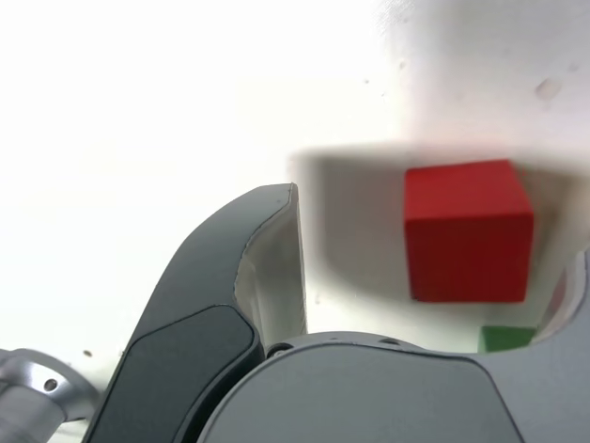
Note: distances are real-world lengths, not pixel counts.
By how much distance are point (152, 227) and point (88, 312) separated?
0.427 ft

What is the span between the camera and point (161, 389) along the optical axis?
61 millimetres

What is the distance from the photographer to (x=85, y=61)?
0.551ft

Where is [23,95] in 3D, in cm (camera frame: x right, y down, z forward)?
(-14.0, -6.5, 18.8)

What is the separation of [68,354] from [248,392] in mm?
366

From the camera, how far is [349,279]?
7.88 inches

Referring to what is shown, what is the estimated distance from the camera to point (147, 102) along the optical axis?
0.17m

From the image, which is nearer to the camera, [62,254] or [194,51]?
[194,51]

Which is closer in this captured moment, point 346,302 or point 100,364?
point 346,302

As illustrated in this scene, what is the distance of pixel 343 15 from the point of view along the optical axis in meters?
0.13

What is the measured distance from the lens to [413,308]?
0.655 ft

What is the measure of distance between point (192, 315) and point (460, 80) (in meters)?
0.12

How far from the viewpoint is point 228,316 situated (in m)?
0.07

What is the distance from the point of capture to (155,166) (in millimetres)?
191

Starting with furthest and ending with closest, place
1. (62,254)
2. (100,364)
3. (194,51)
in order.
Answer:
(100,364)
(62,254)
(194,51)

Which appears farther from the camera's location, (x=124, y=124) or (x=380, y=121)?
(x=124, y=124)

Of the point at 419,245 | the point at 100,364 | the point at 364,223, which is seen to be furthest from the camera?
the point at 100,364

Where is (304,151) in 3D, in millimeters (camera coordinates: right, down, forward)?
(4, -31, 165)

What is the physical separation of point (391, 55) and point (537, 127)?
0.06 meters

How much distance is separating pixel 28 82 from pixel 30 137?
1.33 inches

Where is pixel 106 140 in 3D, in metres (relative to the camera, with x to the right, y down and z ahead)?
(-0.098, -0.042, 0.190)

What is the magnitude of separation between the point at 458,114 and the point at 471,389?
115mm

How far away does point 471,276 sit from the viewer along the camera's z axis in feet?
0.44
